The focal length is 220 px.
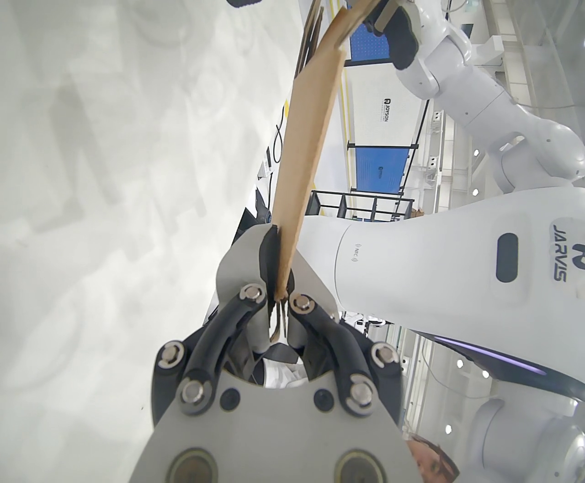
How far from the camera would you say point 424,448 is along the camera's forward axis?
1.965 ft

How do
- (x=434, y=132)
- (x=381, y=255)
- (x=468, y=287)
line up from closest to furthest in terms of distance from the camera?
(x=468, y=287) < (x=381, y=255) < (x=434, y=132)

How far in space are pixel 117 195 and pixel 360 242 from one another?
40.5 centimetres

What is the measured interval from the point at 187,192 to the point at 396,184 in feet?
14.759

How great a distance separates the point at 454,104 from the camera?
0.380 m

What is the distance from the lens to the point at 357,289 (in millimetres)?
436

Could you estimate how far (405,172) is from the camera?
3815mm

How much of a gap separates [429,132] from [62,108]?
5.111 metres

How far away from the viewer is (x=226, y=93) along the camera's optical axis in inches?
12.04

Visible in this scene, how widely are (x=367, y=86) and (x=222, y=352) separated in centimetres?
377.7

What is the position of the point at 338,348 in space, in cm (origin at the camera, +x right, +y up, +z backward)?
(1.9, -3.4, -7.1)

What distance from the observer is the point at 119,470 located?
0.228 m

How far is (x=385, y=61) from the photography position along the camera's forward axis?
8.391 ft

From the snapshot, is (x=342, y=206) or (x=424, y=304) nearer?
(x=424, y=304)

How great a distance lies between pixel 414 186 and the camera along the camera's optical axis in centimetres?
453.0

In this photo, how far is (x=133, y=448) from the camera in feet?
0.805

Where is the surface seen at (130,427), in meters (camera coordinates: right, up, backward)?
(-0.176, -0.216, -0.241)

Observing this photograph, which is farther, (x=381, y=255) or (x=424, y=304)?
(x=381, y=255)

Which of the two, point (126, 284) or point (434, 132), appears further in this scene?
point (434, 132)

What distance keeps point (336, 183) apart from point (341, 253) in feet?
10.706

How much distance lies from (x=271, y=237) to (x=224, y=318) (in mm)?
55

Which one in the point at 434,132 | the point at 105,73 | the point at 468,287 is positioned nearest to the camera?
the point at 105,73

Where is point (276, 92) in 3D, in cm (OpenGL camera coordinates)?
(-0.6, 31.4, -44.2)
